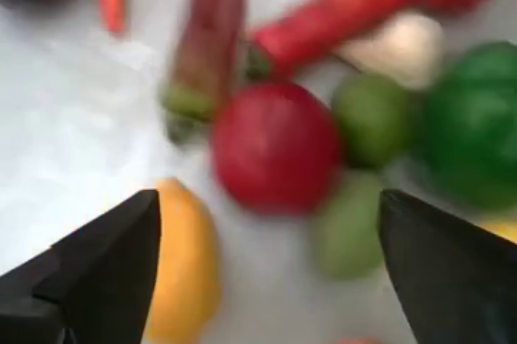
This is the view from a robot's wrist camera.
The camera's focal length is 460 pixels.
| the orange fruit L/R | Left |
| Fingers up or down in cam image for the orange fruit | Down |
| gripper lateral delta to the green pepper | Right by 112 millimeters |
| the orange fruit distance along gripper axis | 77 millimeters |
